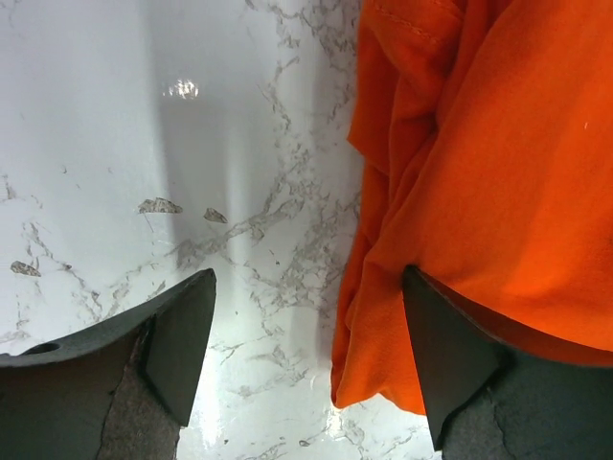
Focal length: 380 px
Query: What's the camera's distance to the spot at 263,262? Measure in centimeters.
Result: roughly 16.1cm
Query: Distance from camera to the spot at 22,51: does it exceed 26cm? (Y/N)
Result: N
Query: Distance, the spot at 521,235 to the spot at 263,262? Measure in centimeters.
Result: roughly 9.9cm
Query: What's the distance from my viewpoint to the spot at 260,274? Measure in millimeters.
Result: roughly 163mm
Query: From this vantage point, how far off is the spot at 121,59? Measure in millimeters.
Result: roughly 122mm
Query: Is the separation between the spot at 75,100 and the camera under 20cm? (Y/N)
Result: Y
